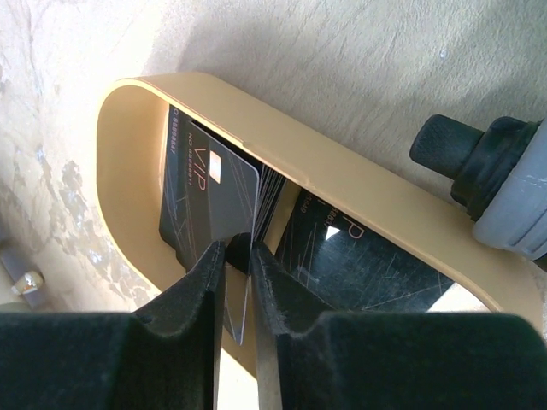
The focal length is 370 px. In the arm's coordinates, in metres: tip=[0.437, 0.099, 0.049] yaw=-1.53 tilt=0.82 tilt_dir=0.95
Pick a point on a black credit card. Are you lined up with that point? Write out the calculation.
Black credit card: pixel (210, 192)
Going straight down, the gripper lands at: (238, 248)
Offset right in the image ≈ -0.019 m
Offset up in the image ≈ 0.018 m
Image right, in the arm's axes = (cos(yaw), sin(yaw)) = (cos(-1.53), sin(-1.53)) = (0.041, -0.999)
Image up, in the arm's axes = (-sin(yaw), cos(yaw)) = (0.999, 0.041)
Move = offset right × image right + offset up × image up = -0.019 × (0.041, -0.999) + 0.018 × (0.999, 0.041) = (0.017, 0.020) m
New position = tip + move = (0.437, 0.099) + (0.017, 0.020) = (0.454, 0.119) m
Distance to move = √(0.017² + 0.020²) = 0.026 m
Lined up (within 0.02 m)? 0.026 ≥ 0.02, so no
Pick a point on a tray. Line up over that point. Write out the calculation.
Tray: pixel (129, 162)
Going straight down, the gripper lands at: (238, 248)
Offset right in the image ≈ -0.079 m
Offset up in the image ≈ 0.019 m
Image right, in the arm's axes = (cos(yaw), sin(yaw)) = (cos(-1.53), sin(-1.53)) = (0.041, -0.999)
Image up, in the arm's axes = (-sin(yaw), cos(yaw)) = (0.999, 0.041)
Move = offset right × image right + offset up × image up = -0.079 × (0.041, -0.999) + 0.019 × (0.999, 0.041) = (0.016, 0.080) m
New position = tip + move = (0.437, 0.099) + (0.016, 0.080) = (0.453, 0.179) m
Distance to move = √(0.016² + 0.080²) = 0.082 m
Lined up already (within 0.02 m)? 0.082 ≥ 0.02, so no
